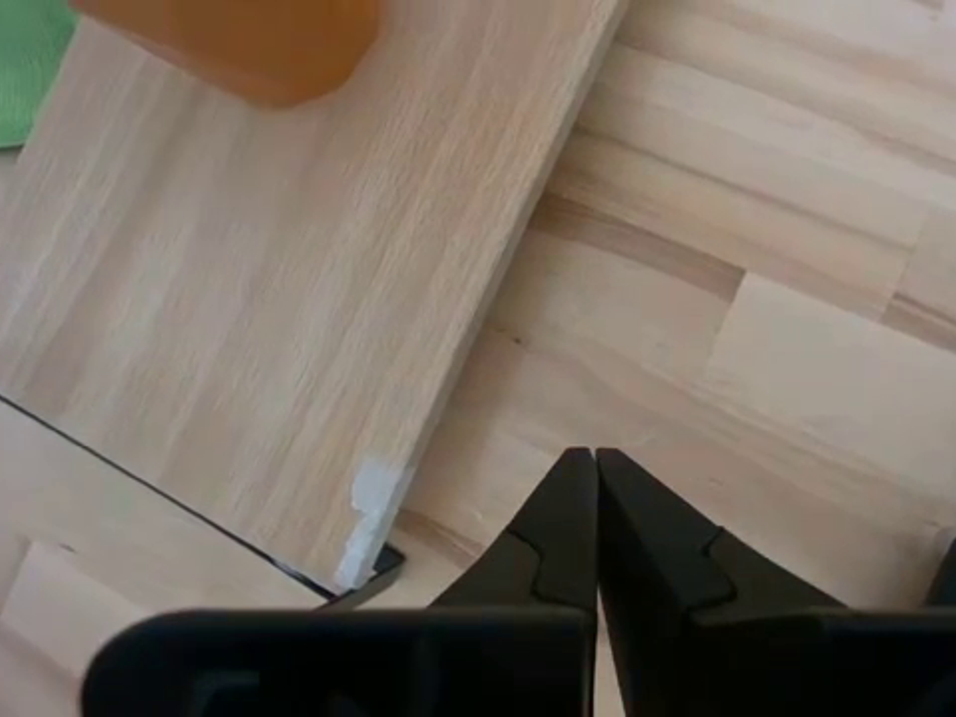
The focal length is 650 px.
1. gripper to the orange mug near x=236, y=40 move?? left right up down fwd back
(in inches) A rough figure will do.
left 4 inches, up 3 inches, forward 4 inches
